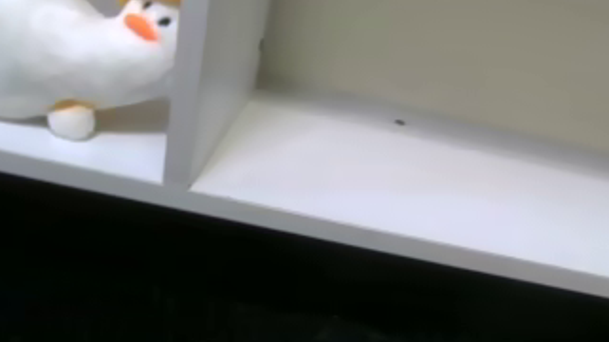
**Question:** Depth comparison between the spot at <287, 33> and the spot at <205, 46>: which is farther?
[A] the spot at <287, 33>
[B] the spot at <205, 46>
**Answer:** A

**Question:** So how far away from us is the spot at <520, 325> in this picture?
[A] 39.1 centimeters
[B] 22.4 centimeters
[C] 12.8 centimeters
**Answer:** A

**Question:** What is the distance between the camera and the spot at <198, 154>?
[A] 13.8 centimeters
[B] 31.4 centimeters
[C] 9.1 centimeters
[D] 20.8 centimeters
**Answer:** B

**Question:** How far is the spot at <109, 154> from where the picture was taken?
[A] 32.4 centimeters
[B] 21.7 centimeters
[C] 14.6 centimeters
[D] 48.2 centimeters
**Answer:** A

